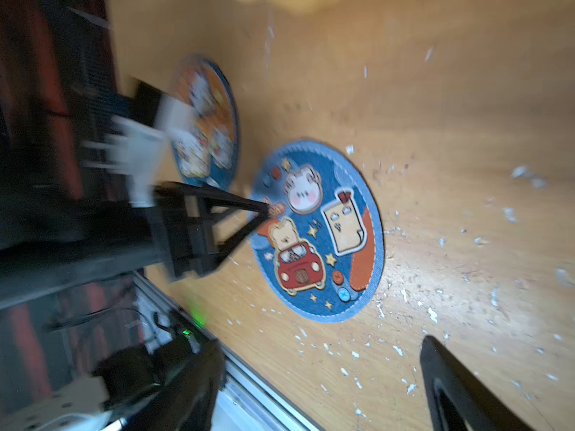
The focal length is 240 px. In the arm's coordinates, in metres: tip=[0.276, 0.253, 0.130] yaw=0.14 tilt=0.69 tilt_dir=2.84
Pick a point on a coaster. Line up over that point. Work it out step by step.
Coaster: pixel (317, 246)
Going straight down, the gripper lands at: (407, 258)
Gap right in the picture: about -0.087 m
Gap up in the picture: about -0.007 m (measured parallel to the ground, though from here the point appears above the landing spot)
Picture right, in the arm's axes = (cos(yaw), sin(yaw)) = (cos(0.14), sin(0.14)) = (0.990, 0.140)
Picture up, in the arm's axes = (-sin(yaw), cos(yaw)) = (-0.140, 0.990)
Move = gap right * picture right + gap up * picture up = -0.087 * (0.990, 0.140) + (-0.007) * (-0.140, 0.990) = (-0.085, -0.019) m
Target = tip + move = (0.276, 0.253) + (-0.085, -0.019) = (0.191, 0.234) m
Distance to move = sqrt((-0.085)^2 + (-0.019)^2) = 0.087 m
Lined up already (within 0.02 m)? 0.087 >= 0.02, so no
